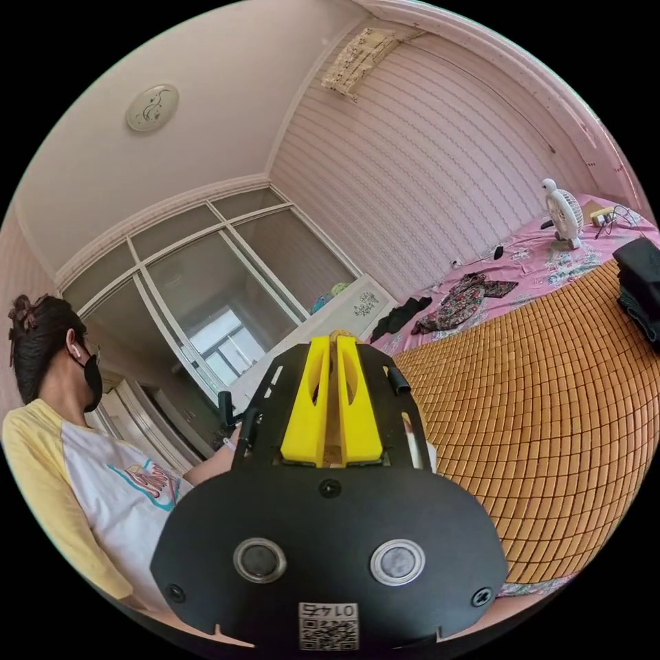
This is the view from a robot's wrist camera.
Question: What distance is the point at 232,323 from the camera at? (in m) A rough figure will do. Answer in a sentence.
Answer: The point at 232,323 sits about 1.4 m away.

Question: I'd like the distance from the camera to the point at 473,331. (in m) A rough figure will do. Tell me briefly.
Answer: 0.7 m or so.

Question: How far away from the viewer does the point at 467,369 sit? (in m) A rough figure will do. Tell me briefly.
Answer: Approximately 0.5 m.

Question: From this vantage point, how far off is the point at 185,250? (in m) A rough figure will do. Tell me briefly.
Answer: 1.3 m.

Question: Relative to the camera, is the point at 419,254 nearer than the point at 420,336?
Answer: no

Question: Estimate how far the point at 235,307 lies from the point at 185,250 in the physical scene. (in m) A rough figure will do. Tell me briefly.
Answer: Around 0.7 m.

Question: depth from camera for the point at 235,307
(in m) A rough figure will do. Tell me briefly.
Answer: Roughly 1.4 m from the viewpoint.

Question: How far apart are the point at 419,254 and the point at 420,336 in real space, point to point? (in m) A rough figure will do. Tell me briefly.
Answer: Looks like 1.0 m.

